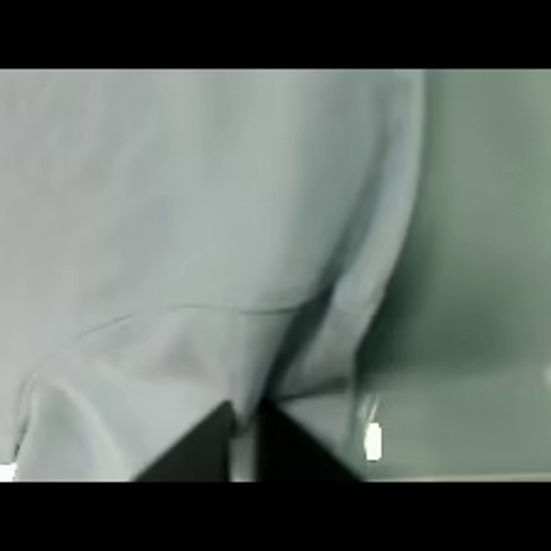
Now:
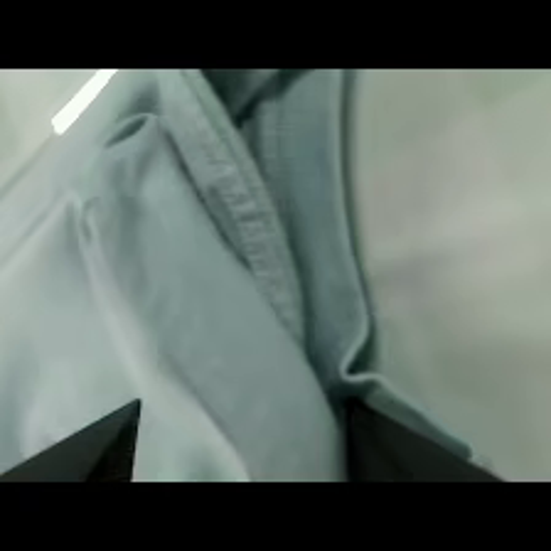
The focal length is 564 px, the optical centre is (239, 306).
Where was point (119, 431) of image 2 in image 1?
on the gripper
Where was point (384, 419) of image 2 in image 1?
on the gripper
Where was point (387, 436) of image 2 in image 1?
on the gripper
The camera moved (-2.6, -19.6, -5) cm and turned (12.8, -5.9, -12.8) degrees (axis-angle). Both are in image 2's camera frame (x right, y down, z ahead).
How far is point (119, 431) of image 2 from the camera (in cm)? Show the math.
Match in image 1: it moves with the camera, so can't triangulate
Estimated depth ~ 16.6 cm
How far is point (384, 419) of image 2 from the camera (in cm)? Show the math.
Match in image 1: it moves with the camera, so can't triangulate
Estimated depth ~ 17.5 cm
